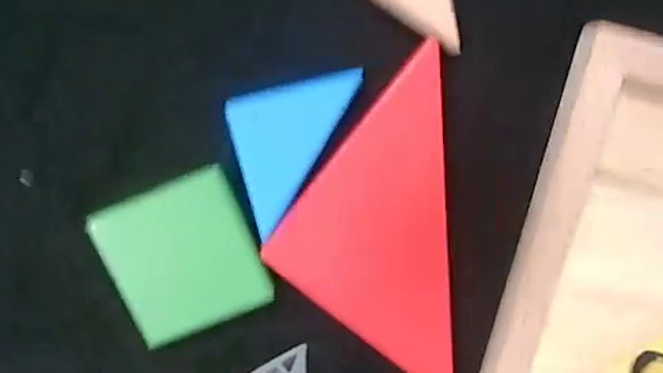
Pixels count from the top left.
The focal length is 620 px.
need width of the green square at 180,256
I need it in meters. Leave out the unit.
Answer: 0.036
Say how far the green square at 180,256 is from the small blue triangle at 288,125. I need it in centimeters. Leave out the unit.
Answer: 4.2
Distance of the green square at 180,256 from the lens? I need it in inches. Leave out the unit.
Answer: 6.1
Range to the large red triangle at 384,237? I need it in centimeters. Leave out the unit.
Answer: 16.0
